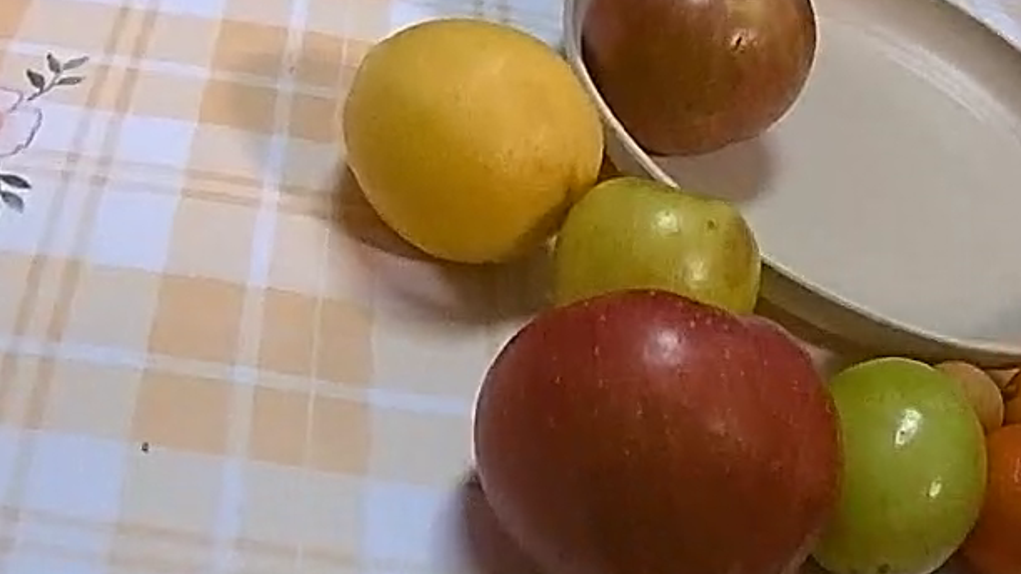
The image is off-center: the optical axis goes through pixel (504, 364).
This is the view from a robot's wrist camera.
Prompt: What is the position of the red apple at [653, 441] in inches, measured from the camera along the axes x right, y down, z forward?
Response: (1.3, 0.5, 8.4)

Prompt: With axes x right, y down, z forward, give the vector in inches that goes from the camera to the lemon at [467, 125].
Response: (0.0, -2.1, 10.6)

